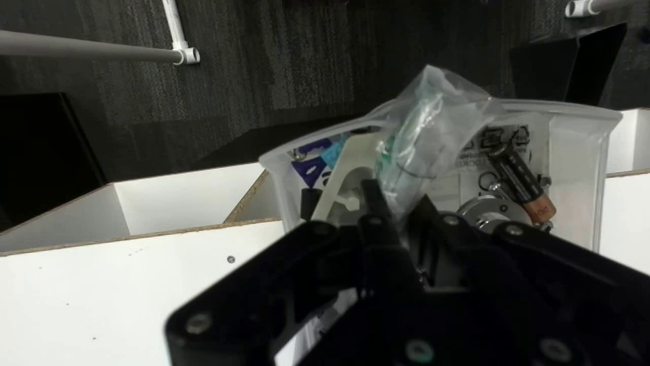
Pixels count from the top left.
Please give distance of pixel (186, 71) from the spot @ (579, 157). My estimate is 1096mm.
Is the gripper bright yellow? No, the gripper is black.
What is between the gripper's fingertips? It is a crinkled clear plastic bag with something greenish inside.
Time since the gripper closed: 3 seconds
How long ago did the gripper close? The gripper closed 3 seconds ago.
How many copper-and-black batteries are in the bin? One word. One
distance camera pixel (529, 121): It's 193mm away.
